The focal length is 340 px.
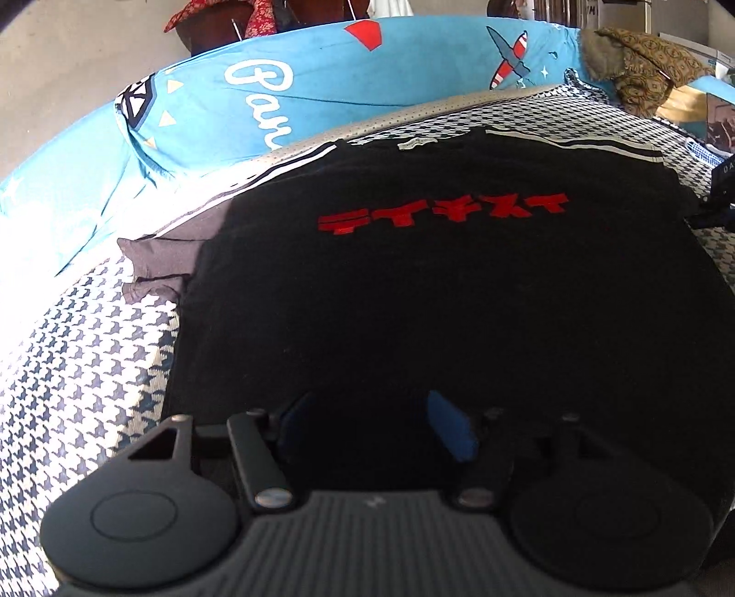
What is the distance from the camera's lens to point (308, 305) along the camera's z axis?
21.0 cm

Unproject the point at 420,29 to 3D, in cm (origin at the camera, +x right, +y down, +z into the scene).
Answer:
(7.1, -45.5, 39.4)

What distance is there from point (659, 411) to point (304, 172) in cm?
35.1

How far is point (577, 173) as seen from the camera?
0.287 m

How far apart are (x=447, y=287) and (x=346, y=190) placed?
143mm

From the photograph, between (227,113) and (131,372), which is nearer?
(131,372)

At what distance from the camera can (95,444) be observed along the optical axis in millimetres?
163

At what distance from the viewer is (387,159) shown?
316mm

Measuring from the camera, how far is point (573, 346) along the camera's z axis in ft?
0.548

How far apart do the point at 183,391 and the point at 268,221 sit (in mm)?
157

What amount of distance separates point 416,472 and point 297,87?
44.2cm

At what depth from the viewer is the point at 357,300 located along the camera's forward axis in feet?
0.685

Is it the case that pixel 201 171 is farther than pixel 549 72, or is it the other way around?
pixel 549 72

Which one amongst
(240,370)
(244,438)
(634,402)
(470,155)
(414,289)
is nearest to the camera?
(244,438)

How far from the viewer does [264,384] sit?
0.176 meters

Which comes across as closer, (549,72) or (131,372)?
(131,372)

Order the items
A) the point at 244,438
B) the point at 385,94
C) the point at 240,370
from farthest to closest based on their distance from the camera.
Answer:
the point at 385,94 → the point at 240,370 → the point at 244,438

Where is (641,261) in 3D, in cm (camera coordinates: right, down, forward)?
(20.3, -4.2, 20.1)

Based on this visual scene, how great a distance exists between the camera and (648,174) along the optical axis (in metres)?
0.270

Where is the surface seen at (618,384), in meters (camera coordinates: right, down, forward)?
(0.130, 0.036, 0.146)

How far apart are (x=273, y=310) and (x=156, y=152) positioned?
0.287 metres

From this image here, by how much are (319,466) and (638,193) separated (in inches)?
14.49

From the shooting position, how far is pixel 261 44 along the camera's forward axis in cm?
31.8
